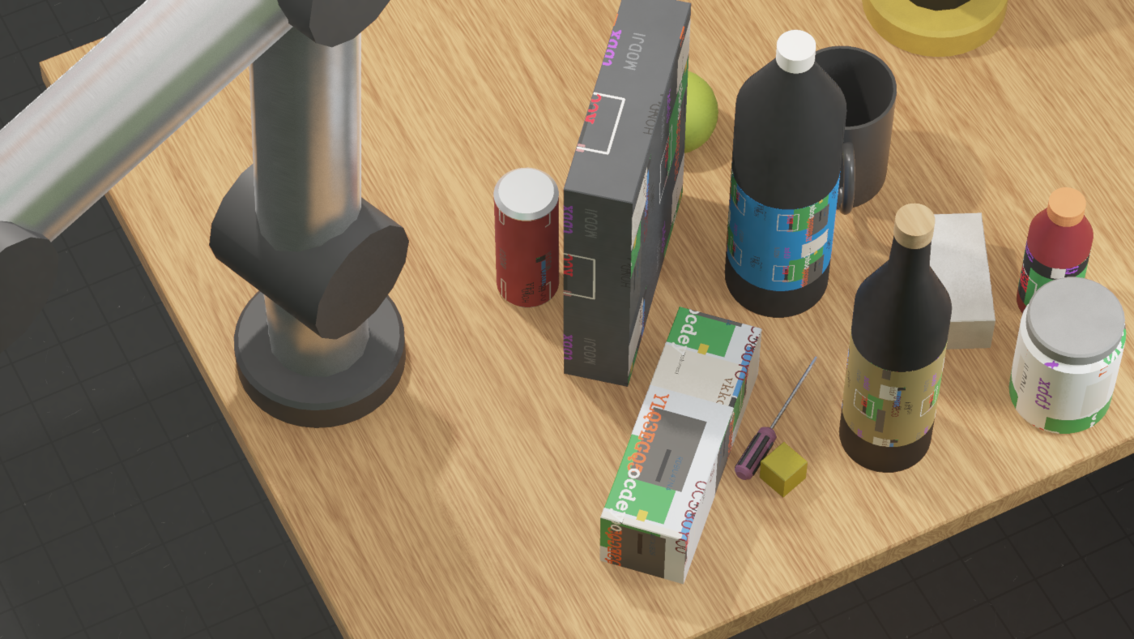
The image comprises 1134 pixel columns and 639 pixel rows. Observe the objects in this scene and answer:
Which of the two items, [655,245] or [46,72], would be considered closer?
[655,245]

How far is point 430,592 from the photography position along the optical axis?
2795 mm

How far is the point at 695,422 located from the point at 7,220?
0.62 metres

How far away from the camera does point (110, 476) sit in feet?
12.24

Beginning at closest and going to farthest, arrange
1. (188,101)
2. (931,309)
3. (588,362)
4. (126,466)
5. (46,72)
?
(188,101), (931,309), (588,362), (46,72), (126,466)

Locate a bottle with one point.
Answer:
(784, 182)

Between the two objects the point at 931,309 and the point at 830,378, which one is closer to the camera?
the point at 931,309

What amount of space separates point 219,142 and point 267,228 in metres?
0.34

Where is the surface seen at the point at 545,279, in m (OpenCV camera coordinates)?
(-0.018, -0.033, 2.916)

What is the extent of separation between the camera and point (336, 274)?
271.4cm

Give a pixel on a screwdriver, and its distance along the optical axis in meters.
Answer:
[764,439], 2.854 meters

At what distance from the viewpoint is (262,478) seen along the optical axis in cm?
286.5

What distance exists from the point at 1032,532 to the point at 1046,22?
75.5cm

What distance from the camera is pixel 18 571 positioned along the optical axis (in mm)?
3665

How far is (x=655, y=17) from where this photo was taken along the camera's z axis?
278.9cm

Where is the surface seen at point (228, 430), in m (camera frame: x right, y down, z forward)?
(-0.364, 0.119, 3.762)

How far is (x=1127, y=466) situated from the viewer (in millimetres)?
3736

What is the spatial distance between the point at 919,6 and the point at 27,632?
118.5cm

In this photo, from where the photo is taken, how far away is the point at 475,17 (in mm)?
3122
